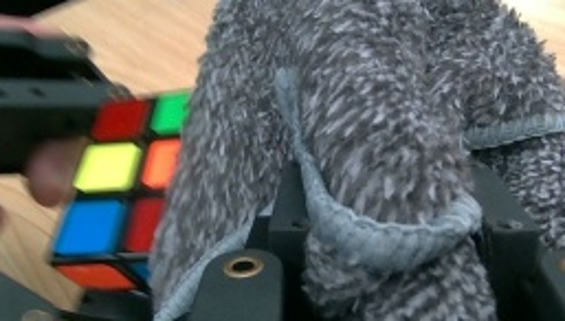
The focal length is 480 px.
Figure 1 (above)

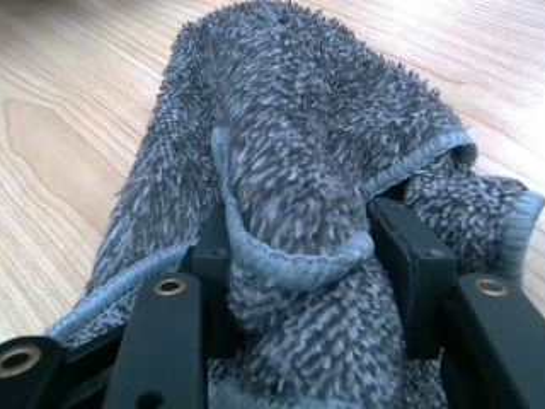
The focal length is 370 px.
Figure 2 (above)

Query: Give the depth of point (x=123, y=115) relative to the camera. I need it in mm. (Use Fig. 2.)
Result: 155 mm.
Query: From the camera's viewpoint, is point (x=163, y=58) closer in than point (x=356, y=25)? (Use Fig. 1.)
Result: No.
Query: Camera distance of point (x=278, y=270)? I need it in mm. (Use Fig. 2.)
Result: 65 mm.
